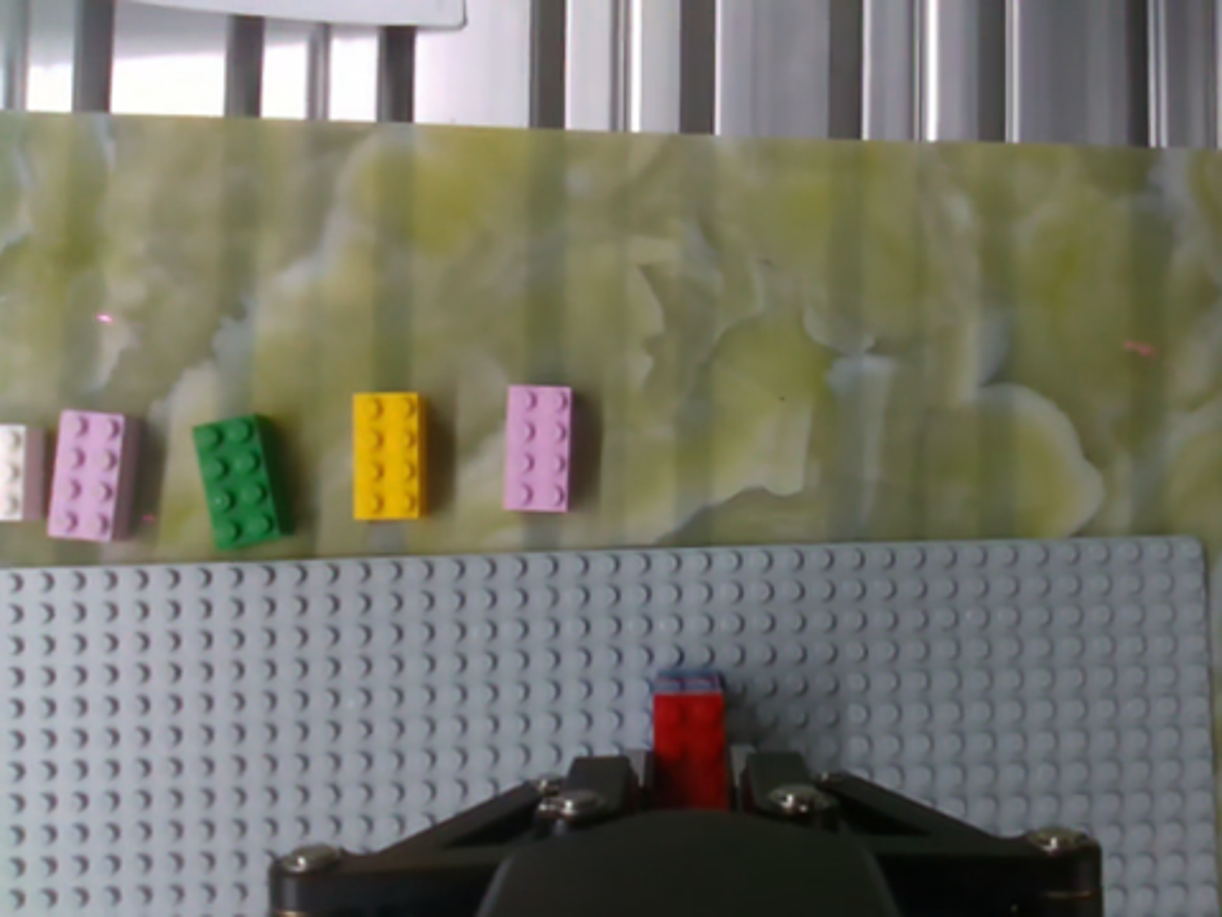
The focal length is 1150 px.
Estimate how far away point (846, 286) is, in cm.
30.2
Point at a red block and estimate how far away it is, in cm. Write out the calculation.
Position in the image: (693, 737)
Edges: (655, 753), (724, 749)
Apparent span = sqrt((724 - 655)**2 + (753 - 749)**2) = 69 px
Actual span ~ 1.3 cm
Depth = focal length * actual span / apparent span = 1150 * 1.3 / 69 = 21.7 cm
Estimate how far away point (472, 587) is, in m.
0.293
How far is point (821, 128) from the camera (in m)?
0.306
